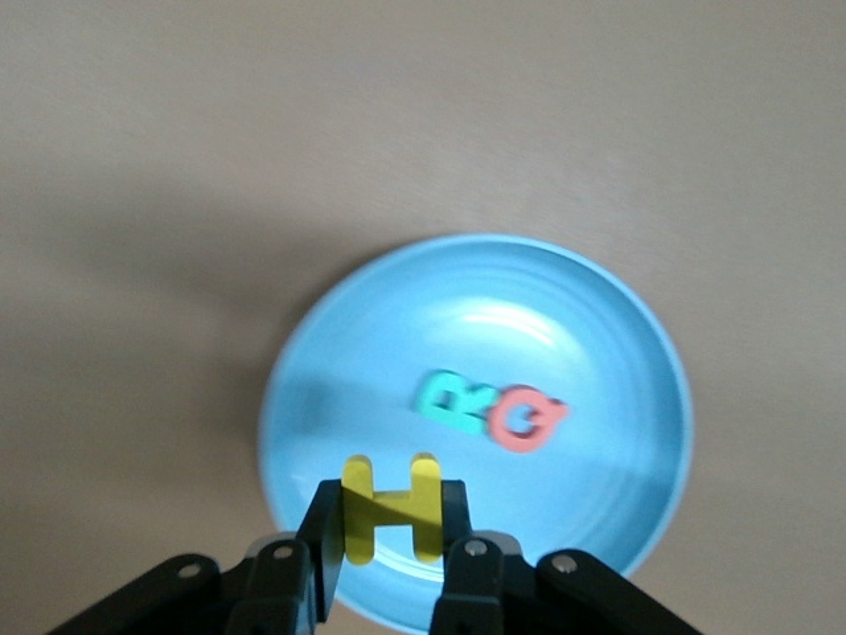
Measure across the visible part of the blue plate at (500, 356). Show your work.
True size ≈ 19.0 cm
Opposite edges: (276, 364), (692, 424)
Apparent size = √((692 − 276)² + (424 − 364)²) = 420 px
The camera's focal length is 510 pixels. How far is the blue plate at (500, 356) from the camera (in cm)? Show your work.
Depth = focal length × true size / apparent size = 510 × 19.0 / 420 = 23.1 cm
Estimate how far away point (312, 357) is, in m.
0.229
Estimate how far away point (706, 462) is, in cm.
26.6
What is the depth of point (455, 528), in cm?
12.8
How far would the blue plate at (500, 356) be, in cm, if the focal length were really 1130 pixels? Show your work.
Depth = focal length × true size / apparent size = 1130 × 19.0 / 420 = 51.1 cm
